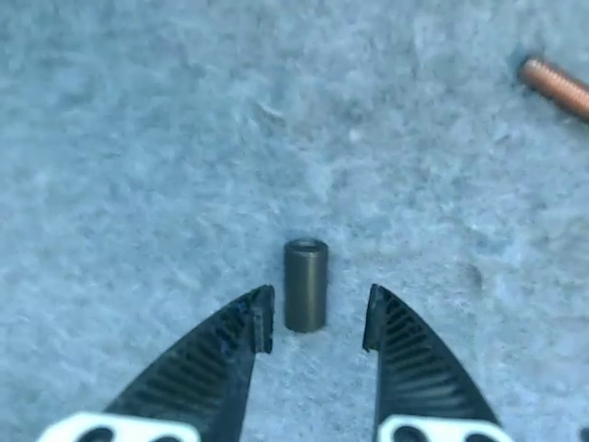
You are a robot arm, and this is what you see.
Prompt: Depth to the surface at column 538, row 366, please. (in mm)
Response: 170

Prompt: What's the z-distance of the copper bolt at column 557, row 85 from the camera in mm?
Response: 135

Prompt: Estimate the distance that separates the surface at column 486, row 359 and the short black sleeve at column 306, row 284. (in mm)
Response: 82

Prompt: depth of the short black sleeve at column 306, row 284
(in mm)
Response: 159

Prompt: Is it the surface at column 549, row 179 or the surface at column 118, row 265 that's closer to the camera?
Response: surface at column 549, row 179

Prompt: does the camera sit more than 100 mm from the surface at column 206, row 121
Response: yes

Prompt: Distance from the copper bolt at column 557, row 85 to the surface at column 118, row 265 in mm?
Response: 183

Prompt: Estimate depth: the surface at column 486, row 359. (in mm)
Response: 172

